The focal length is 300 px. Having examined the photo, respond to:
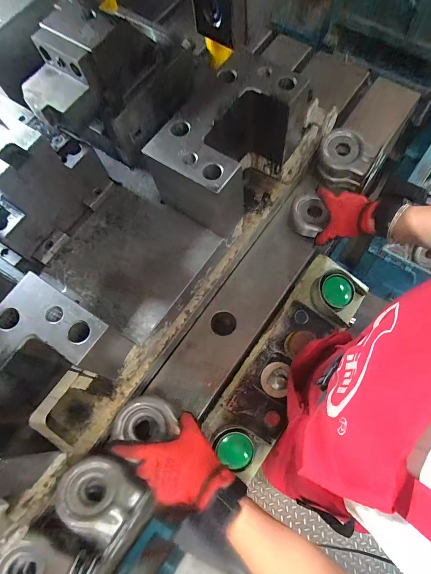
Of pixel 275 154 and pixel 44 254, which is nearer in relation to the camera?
pixel 44 254

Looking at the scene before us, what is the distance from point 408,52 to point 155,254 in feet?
4.772

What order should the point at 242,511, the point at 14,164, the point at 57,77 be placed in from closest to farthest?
the point at 242,511 → the point at 14,164 → the point at 57,77

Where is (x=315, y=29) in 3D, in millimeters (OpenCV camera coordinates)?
(424, -1016, 1437)

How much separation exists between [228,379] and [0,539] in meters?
0.374

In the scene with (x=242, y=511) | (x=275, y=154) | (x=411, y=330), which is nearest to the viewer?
(x=411, y=330)

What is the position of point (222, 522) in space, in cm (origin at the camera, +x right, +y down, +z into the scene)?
(0.8, 26.9, 30.0)

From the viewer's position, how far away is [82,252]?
1.765 ft

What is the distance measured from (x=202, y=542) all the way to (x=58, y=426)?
333 mm

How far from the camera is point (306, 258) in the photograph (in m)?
0.641

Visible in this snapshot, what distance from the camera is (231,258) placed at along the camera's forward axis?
610 mm

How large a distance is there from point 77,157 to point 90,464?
47.0cm

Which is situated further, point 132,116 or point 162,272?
point 132,116

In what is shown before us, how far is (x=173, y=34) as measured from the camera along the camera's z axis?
585 mm

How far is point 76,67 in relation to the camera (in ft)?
1.678

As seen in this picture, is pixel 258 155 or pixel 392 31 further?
pixel 392 31

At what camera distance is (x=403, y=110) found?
790 millimetres

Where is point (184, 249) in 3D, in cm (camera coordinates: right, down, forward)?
(-4.7, -5.2, 52.2)

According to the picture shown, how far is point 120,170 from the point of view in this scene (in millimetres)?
608

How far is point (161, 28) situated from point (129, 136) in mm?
177

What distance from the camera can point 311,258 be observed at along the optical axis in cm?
64.3

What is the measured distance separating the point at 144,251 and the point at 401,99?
2.318ft

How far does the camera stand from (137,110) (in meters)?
0.568
